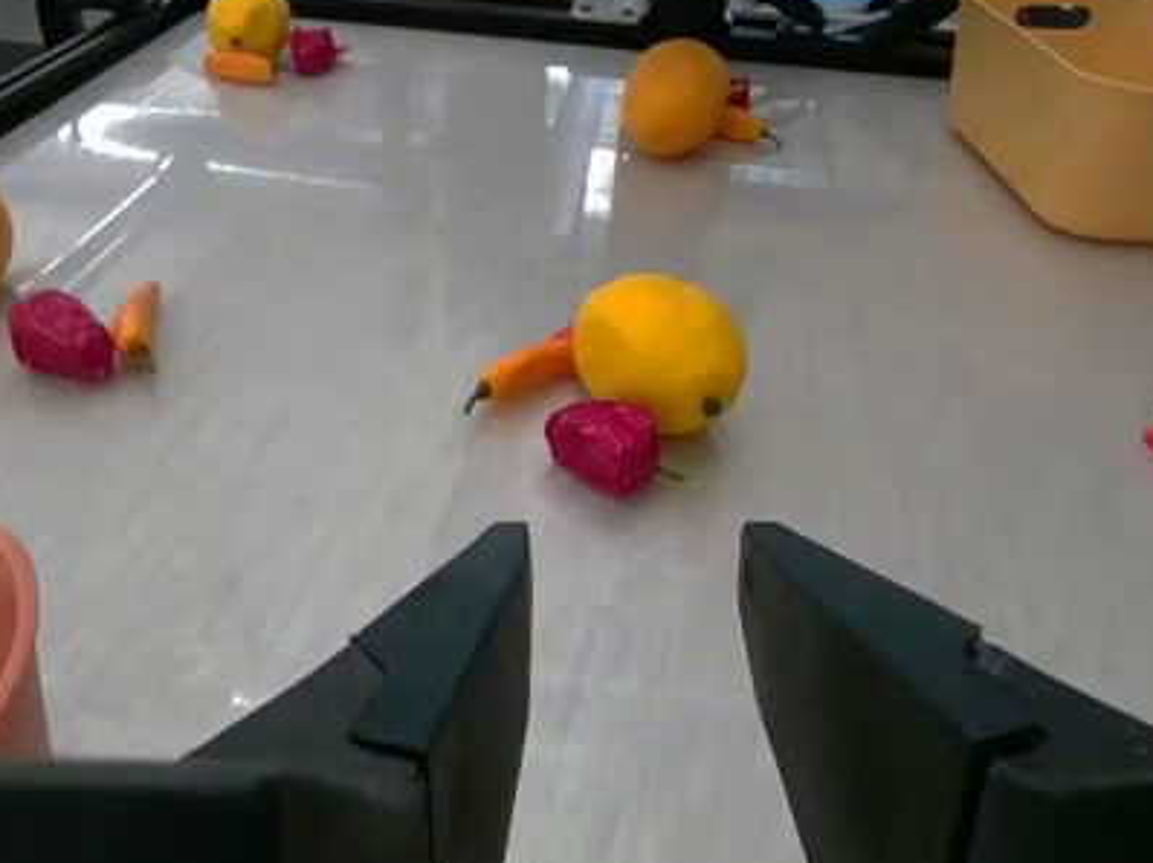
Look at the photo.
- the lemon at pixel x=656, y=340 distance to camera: 30.1 centimeters
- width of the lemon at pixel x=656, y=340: 5.9 centimeters
